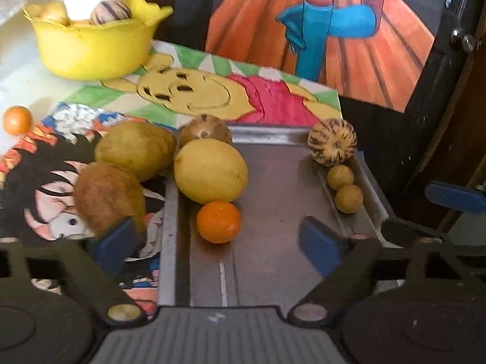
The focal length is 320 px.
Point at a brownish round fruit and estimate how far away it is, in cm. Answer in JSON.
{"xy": [206, 128], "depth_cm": 29.9}
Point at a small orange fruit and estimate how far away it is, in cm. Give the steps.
Position in the image: (218, 221)
Endpoints: (196, 222), (241, 222)
Apparent size = 241 - 196 = 45 px
Real size ~ 3.4 cm
Depth = focal length * real size / apparent size = 320 * 3.4 / 45 = 24.2 cm
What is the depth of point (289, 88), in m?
0.517
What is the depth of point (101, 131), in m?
0.333
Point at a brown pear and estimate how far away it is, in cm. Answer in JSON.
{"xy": [110, 196], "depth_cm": 19.9}
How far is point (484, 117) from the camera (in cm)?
58.0
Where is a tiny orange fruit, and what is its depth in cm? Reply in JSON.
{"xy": [17, 119], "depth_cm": 28.6}
